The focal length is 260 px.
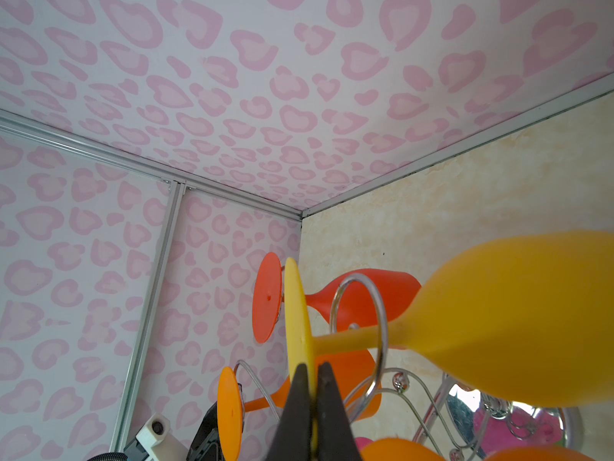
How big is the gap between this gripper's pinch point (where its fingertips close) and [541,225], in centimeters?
39.9

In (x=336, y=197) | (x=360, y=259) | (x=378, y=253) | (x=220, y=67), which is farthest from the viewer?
(x=336, y=197)

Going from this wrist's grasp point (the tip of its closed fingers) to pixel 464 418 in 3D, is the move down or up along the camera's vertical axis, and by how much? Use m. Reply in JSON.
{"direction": "down", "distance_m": 0.188}

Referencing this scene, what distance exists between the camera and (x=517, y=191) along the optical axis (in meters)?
0.368

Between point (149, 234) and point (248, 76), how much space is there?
1.636 ft

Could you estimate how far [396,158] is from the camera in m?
0.554

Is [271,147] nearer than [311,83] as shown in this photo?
No

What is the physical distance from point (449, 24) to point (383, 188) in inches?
12.66

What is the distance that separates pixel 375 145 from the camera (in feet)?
1.720

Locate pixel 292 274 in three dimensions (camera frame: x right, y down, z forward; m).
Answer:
(-0.006, 0.018, 0.115)

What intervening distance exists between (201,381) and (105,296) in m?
0.324

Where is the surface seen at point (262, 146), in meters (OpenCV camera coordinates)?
(-0.099, -0.177, 0.585)

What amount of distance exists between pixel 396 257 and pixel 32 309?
78.2cm

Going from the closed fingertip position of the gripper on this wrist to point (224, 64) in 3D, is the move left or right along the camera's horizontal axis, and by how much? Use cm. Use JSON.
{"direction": "left", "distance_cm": 12.6}

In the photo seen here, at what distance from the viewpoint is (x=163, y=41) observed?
0.375m

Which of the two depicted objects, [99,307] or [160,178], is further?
[160,178]

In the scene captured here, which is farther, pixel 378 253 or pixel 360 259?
pixel 360 259

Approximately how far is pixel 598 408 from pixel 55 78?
0.888 m

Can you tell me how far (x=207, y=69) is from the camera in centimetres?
41.0

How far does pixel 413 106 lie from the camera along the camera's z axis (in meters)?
0.420

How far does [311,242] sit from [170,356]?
48.0cm

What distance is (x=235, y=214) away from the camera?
0.832m

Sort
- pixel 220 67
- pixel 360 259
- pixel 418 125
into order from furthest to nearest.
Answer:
pixel 360 259 > pixel 418 125 > pixel 220 67

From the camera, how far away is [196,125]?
544mm

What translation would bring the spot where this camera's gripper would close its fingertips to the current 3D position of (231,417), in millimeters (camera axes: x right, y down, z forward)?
(-69, 107, 139)

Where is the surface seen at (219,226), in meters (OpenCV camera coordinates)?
(-0.269, -0.010, 0.801)

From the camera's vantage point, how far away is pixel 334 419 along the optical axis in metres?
0.066
